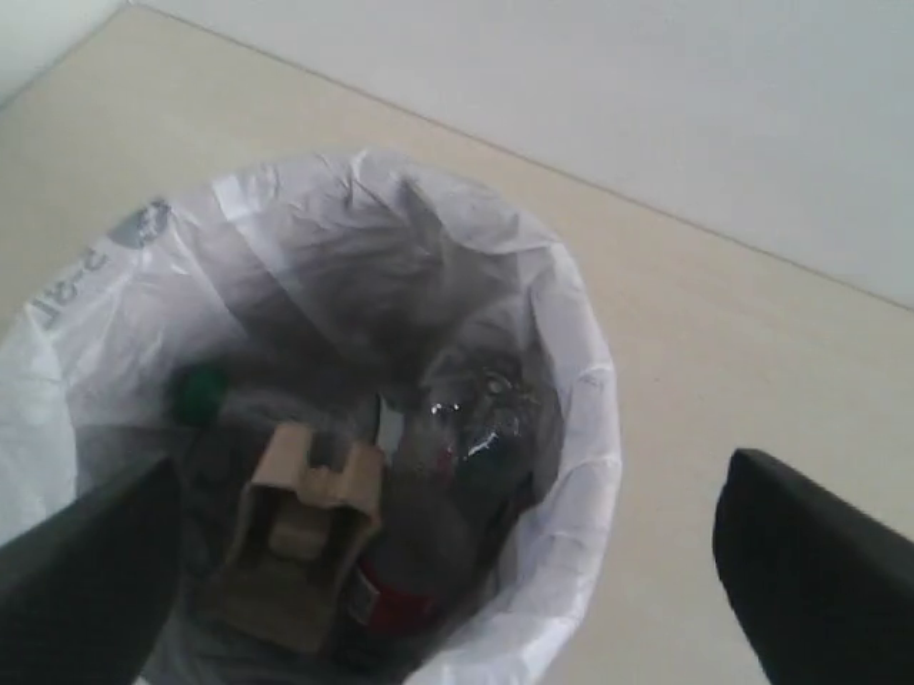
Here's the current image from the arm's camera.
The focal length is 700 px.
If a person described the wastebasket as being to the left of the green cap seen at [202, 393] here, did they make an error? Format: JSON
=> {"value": "yes"}
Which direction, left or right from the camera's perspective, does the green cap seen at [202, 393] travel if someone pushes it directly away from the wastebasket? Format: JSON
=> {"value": "left"}
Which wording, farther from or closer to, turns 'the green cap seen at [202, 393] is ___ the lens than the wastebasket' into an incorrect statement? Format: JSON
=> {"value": "closer to"}
